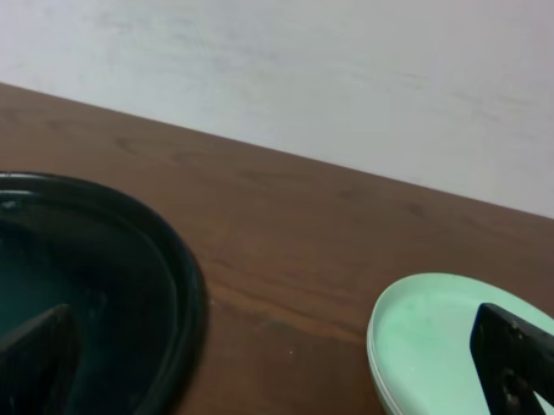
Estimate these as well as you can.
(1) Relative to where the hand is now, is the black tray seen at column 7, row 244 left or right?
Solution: left
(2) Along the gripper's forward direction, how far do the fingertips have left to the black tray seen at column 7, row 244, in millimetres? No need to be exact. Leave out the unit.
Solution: 222
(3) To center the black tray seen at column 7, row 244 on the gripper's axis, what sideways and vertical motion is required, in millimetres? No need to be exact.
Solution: 231 left, 113 down
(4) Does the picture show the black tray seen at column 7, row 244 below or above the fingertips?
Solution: above
